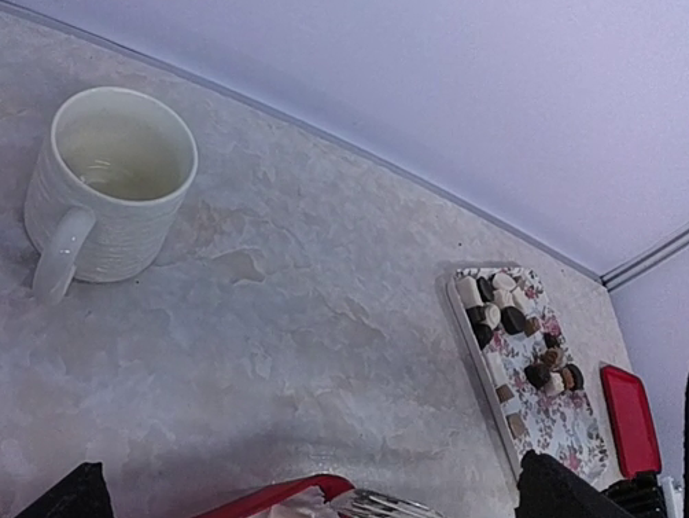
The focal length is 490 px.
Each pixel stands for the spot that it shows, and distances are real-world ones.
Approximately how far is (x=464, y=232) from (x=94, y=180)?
44.4 centimetres

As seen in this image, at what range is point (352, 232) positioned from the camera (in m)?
0.467

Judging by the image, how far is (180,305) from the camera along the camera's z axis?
0.317 meters

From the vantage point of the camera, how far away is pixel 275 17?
41.8 cm

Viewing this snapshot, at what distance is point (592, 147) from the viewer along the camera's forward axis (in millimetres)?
604

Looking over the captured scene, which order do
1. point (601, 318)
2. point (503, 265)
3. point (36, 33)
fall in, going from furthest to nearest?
1. point (601, 318)
2. point (503, 265)
3. point (36, 33)

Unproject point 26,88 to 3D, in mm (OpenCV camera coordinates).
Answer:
(-253, -137, 314)

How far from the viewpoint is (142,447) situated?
0.253 m

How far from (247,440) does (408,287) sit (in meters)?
0.237

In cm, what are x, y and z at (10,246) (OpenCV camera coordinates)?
(-21.1, -0.7, 25.6)

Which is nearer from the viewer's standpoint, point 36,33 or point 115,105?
point 115,105

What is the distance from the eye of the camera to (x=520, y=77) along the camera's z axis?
19.81 inches

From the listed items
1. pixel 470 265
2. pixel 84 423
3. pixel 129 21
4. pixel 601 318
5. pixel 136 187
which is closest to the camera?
pixel 84 423

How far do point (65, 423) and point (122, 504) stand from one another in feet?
0.185

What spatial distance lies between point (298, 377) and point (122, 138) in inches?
8.20

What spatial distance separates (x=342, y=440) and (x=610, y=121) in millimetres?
525

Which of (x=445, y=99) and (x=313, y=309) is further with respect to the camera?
(x=445, y=99)

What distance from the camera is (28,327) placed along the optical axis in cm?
24.2

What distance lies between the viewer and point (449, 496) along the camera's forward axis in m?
0.375

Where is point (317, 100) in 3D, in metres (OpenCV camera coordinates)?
(-0.028, -0.172, 0.509)

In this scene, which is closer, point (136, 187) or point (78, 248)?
point (78, 248)

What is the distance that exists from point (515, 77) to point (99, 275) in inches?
18.40

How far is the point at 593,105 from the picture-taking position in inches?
21.34
